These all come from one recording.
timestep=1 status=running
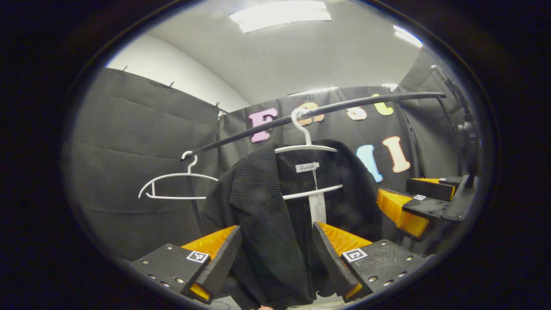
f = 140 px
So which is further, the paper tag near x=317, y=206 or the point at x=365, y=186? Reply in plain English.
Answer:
The paper tag near x=317, y=206 lies farther out.
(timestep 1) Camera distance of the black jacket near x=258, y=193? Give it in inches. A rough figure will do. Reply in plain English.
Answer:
Close to 7 inches.
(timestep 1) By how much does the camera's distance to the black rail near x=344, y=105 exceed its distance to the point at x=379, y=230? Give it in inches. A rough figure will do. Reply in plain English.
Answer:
4 inches.
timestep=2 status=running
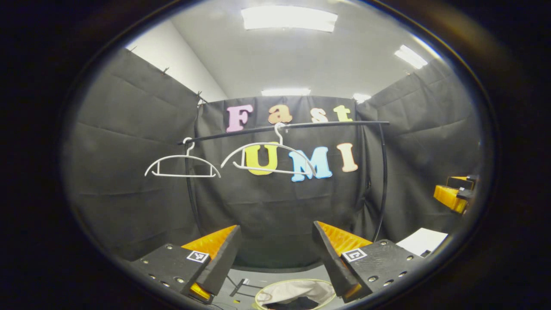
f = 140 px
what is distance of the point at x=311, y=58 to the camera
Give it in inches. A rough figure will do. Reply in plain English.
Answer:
Roughly 68 inches from the viewpoint.
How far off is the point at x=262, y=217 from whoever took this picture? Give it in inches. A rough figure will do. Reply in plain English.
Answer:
Maybe 43 inches.
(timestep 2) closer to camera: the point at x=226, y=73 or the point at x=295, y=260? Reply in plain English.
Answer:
That's the point at x=295, y=260.
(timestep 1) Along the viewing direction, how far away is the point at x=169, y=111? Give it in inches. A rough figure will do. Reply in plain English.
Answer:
Depth: 32 inches.
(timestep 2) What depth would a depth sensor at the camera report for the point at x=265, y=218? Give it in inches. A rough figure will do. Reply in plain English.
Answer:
About 43 inches.
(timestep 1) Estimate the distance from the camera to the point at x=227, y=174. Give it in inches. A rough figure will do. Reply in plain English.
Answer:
Its depth is about 8 inches.
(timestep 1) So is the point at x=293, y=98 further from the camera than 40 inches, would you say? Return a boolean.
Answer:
True
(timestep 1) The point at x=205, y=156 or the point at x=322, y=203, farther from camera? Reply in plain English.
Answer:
It's the point at x=205, y=156.
